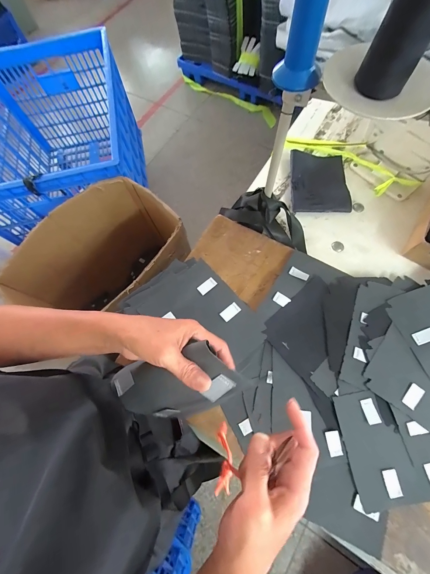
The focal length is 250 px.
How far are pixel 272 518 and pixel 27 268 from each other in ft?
3.807

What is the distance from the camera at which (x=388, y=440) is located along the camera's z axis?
1.332 ft

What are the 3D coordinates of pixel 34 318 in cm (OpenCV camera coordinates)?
(-19.9, 3.4, 27.4)

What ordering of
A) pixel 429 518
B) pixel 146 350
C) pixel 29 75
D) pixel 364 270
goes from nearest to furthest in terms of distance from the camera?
pixel 146 350 → pixel 429 518 → pixel 364 270 → pixel 29 75

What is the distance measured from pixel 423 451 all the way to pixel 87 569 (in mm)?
486

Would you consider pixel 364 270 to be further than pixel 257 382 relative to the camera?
Yes

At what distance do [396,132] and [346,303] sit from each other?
0.370m

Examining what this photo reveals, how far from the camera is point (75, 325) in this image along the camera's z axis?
0.264m

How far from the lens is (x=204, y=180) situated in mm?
1910

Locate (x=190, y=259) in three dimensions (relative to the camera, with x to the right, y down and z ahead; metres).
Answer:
(-0.053, -0.059, 0.544)

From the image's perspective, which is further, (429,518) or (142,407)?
(429,518)

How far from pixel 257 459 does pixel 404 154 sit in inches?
25.40

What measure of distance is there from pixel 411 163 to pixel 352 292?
12.40 inches

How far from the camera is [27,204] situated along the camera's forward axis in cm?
104.3

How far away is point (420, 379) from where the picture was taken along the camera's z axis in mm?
420

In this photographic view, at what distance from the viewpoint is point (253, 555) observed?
0.618ft

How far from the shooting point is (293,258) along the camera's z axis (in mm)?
517

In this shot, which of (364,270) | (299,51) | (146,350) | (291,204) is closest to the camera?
(146,350)

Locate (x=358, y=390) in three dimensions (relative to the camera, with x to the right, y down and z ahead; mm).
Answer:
(243, 175, 423)

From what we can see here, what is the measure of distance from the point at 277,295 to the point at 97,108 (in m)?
1.930

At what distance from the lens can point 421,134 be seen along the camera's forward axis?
0.477 metres

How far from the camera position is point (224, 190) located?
194.6 centimetres
